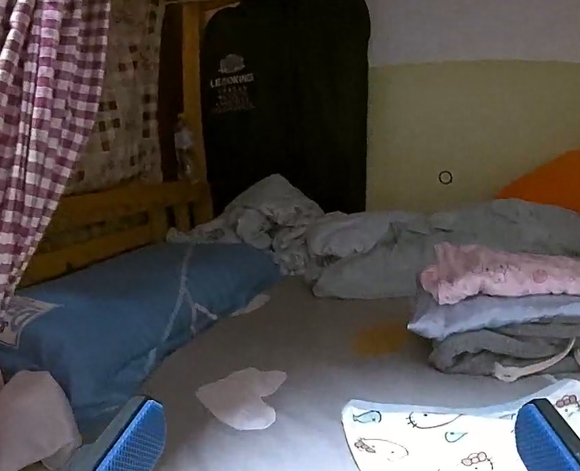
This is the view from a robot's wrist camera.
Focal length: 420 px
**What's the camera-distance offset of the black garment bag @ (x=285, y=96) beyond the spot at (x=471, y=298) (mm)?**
About 683 millimetres.

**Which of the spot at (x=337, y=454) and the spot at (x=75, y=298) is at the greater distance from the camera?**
The spot at (x=75, y=298).

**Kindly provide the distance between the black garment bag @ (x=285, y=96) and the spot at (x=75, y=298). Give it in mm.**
About 821 millimetres.

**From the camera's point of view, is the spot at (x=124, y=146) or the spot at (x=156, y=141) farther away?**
The spot at (x=156, y=141).

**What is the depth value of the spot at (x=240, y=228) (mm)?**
About 1095 millimetres.

